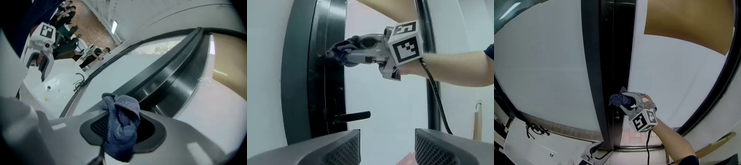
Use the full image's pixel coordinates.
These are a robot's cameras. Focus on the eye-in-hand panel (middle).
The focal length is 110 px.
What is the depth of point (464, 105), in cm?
76.8
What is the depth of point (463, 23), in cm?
75.6
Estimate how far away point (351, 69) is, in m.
0.394
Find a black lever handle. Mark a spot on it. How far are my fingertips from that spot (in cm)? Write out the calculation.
Where the fingertips would meet: pixel (392, 131), depth: about 11.0 cm
Black lever handle: pixel (353, 116), depth: about 30.9 cm
Ahead = object depth - fingertip depth = 30.9 - 11.0 = 19.9 cm
Right of the fingertips: about -10.0 cm
Down from the fingertips: about 5.3 cm
Total distance = sqrt(ahead^2 + right^2 + down^2) = sqrt(19.9^2 + (-10.0)^2 + 5.3^2) = 22.9 cm
